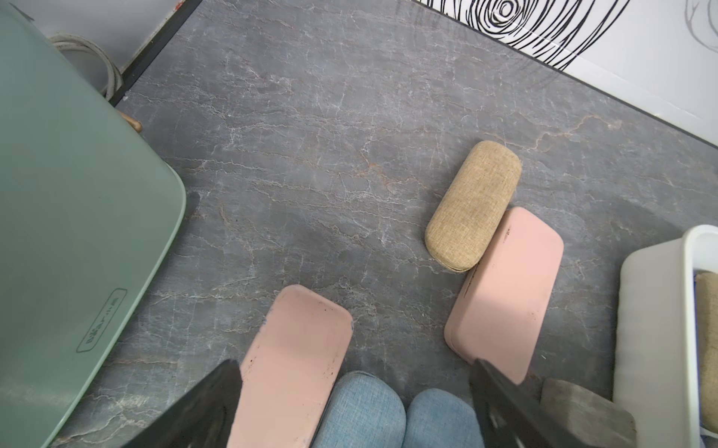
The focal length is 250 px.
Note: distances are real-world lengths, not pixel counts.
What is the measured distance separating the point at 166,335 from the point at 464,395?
0.263m

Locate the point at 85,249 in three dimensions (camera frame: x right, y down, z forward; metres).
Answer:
(-0.153, 0.012, 0.141)

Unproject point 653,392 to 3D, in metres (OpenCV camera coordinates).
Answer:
(0.263, 0.138, 0.222)

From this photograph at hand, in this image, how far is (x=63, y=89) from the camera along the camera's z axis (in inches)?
4.57

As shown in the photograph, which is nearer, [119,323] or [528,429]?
[528,429]

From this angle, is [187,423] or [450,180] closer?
[187,423]

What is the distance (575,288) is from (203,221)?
40.7 cm

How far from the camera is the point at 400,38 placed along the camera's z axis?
0.356m

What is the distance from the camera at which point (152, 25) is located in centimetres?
31.7

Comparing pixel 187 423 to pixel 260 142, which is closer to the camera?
pixel 187 423

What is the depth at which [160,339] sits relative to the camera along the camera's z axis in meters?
0.202

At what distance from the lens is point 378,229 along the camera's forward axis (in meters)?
0.265

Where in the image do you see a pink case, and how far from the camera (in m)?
(508,287), 0.241 m

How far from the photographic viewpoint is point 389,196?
0.279 meters

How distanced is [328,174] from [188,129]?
14.8 cm

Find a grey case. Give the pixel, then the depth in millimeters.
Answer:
(579, 407), 217 millimeters

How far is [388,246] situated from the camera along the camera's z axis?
0.859ft

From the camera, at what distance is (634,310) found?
0.872ft

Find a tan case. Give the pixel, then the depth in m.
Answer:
(473,205), 0.257 m

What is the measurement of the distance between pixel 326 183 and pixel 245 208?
8.5 cm
